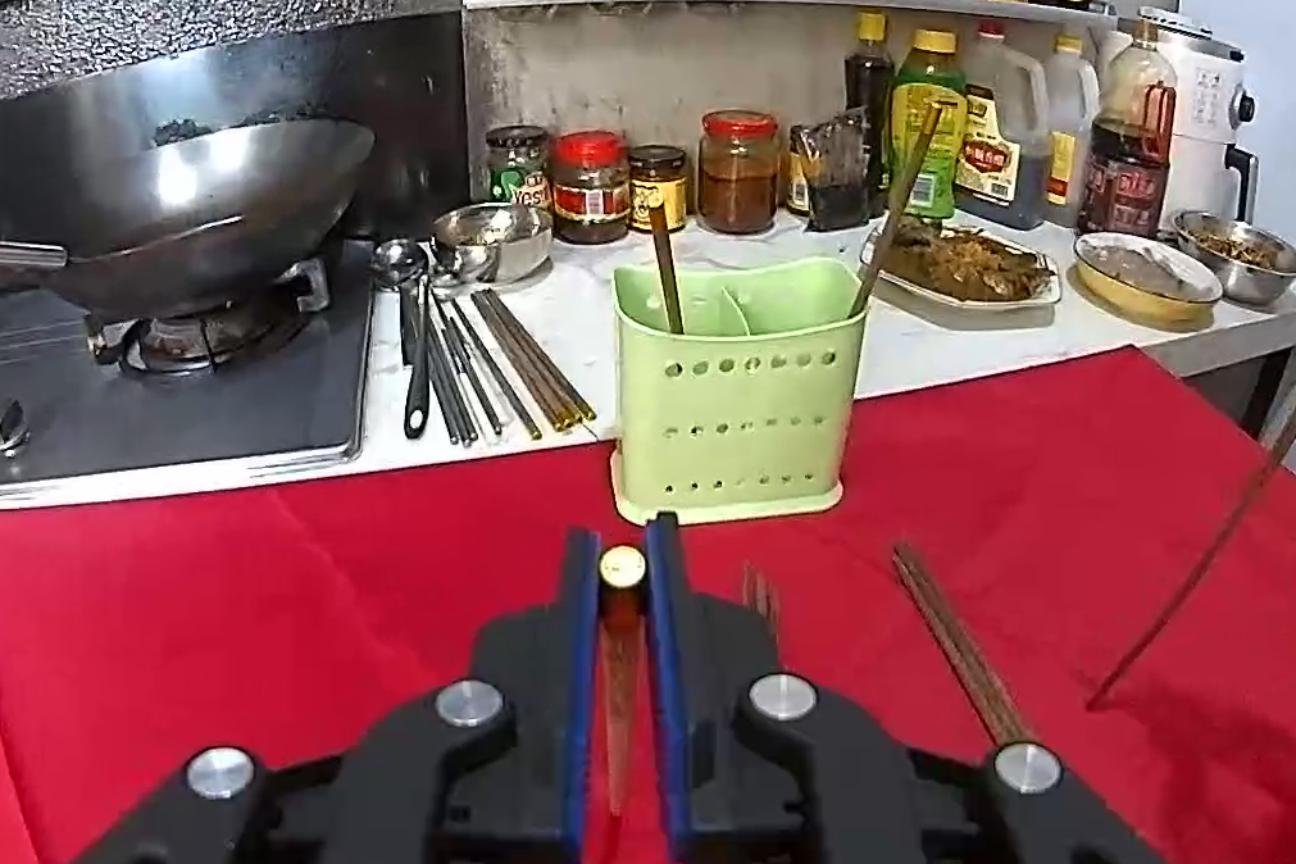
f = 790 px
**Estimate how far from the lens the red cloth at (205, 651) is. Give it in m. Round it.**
roughly 0.37m

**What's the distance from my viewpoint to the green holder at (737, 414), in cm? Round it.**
roughly 44cm

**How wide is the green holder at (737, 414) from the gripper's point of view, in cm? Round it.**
roughly 13cm

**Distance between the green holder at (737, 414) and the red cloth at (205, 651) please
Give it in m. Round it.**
roughly 0.33m

